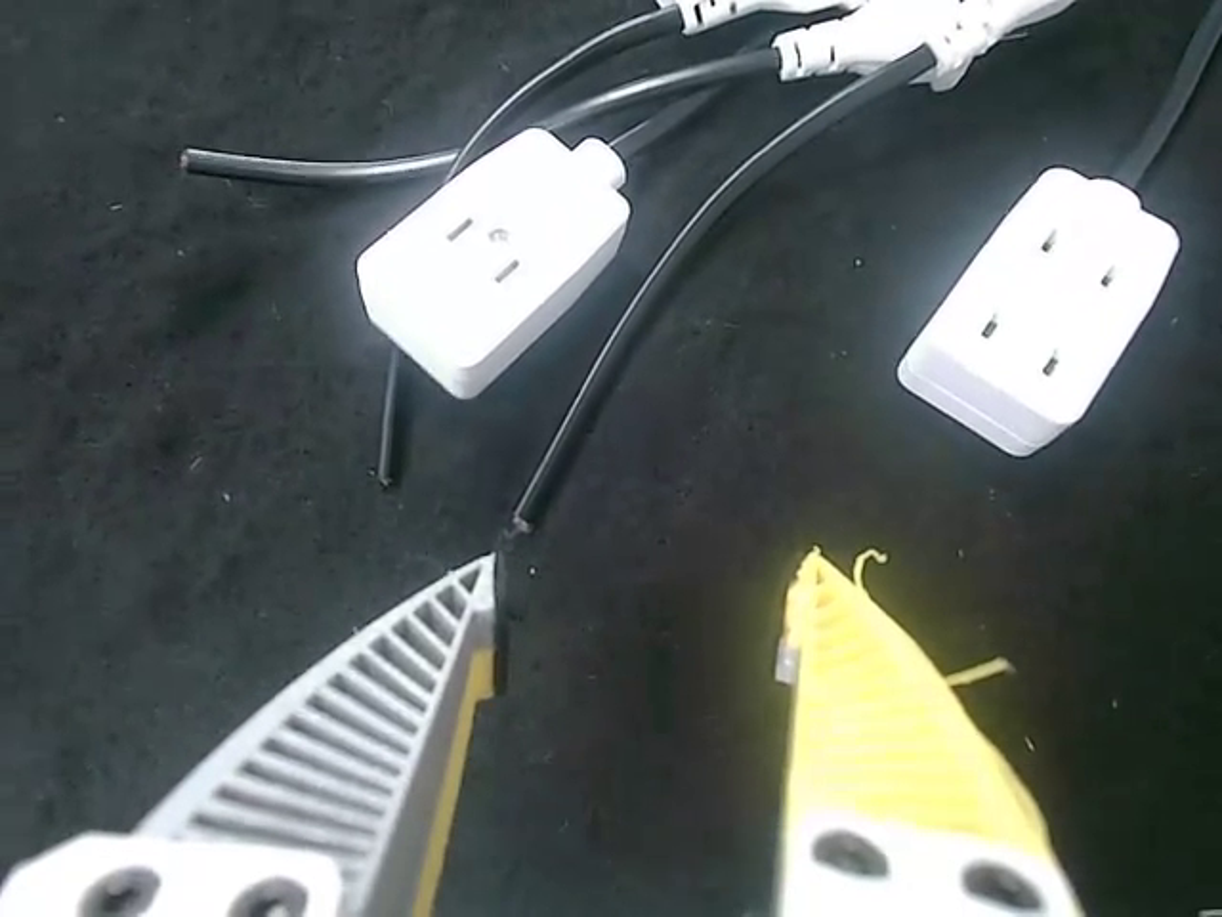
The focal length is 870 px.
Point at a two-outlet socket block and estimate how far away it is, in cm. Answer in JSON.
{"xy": [1041, 306], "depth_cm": 15.0}
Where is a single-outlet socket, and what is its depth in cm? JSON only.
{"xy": [493, 258], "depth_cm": 16.2}
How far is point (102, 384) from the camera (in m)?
0.18
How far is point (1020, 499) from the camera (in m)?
0.16
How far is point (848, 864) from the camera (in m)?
0.08
